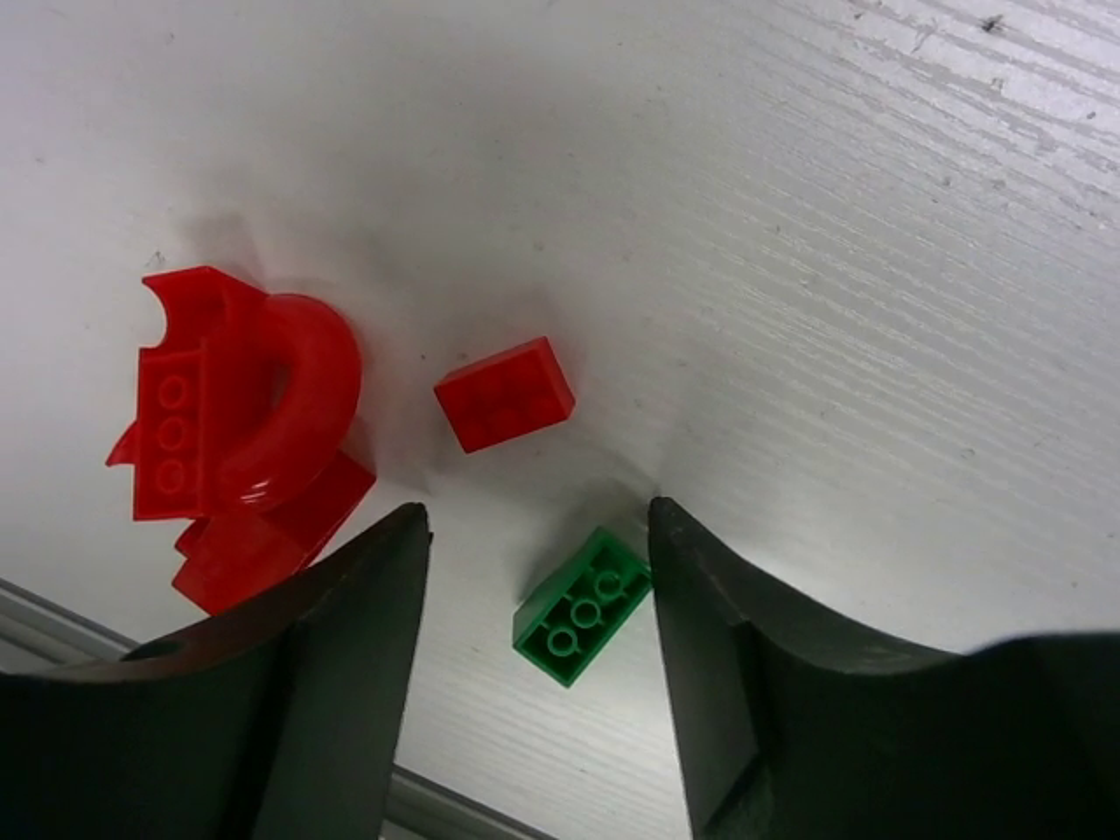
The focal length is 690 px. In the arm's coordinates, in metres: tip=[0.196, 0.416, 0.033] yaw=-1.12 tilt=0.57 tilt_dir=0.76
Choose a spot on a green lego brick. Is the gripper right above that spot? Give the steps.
Green lego brick: pixel (583, 608)
Spot straight below the gripper: (546, 501)
Error right in the picture ≈ 0.010 m
Error up in the picture ≈ -0.021 m
Picture right, in the arm's axes = (cos(yaw), sin(yaw)) = (cos(-1.12), sin(-1.12)) = (0.436, -0.900)
Picture up, in the arm's axes = (-sin(yaw), cos(yaw)) = (0.900, 0.436)
Move = error right × picture right + error up × picture up = 0.010 × (0.436, -0.900) + (-0.021) × (0.900, 0.436) = (-0.015, -0.018) m
Goal = tip + move = (0.196, 0.416) + (-0.015, -0.018) = (0.181, 0.398) m
Distance to move = √((-0.015)² + (-0.018)²) = 0.023 m
Lined up (within 0.02 m)? 0.023 ≥ 0.02, so no
